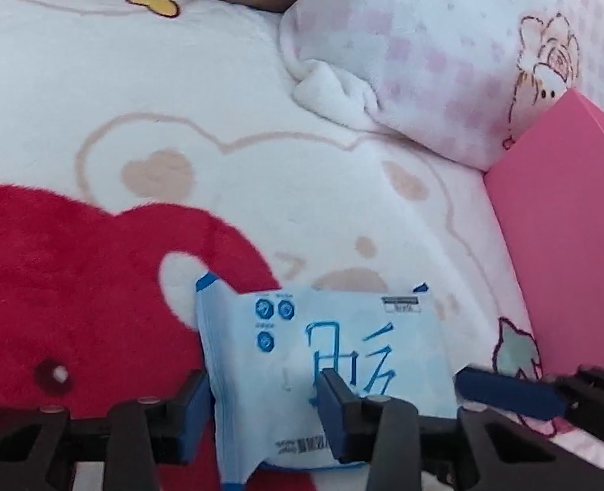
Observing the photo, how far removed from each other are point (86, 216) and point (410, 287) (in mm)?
161

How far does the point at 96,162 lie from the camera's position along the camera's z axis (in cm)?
18.0

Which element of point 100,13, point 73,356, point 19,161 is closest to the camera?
point 73,356

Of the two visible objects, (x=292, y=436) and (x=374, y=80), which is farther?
(x=374, y=80)

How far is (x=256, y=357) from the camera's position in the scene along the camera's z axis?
14.7 centimetres

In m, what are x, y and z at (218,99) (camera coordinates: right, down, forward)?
(-0.045, -0.081, 0.233)

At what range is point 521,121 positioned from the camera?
30.7 centimetres

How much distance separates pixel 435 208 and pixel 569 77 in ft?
0.66

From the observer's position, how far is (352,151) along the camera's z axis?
26.1cm

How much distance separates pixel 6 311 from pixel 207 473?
92 millimetres

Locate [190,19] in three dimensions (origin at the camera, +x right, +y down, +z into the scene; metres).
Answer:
(-0.070, -0.151, 0.260)

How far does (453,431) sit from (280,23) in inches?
11.60

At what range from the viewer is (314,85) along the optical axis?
10.19 inches

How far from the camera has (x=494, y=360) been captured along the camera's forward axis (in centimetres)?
22.8

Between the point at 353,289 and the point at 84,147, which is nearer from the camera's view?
the point at 84,147

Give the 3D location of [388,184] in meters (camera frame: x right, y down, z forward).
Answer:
(0.052, -0.037, 0.261)

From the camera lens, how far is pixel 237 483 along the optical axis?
0.434 feet

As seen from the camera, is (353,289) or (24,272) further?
(353,289)

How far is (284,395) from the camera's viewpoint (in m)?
0.15

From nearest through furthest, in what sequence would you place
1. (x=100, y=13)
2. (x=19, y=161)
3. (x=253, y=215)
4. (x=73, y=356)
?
1. (x=73, y=356)
2. (x=19, y=161)
3. (x=253, y=215)
4. (x=100, y=13)

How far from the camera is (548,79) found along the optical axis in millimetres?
301

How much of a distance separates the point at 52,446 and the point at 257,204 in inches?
6.14

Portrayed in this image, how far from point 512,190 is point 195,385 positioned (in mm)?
265
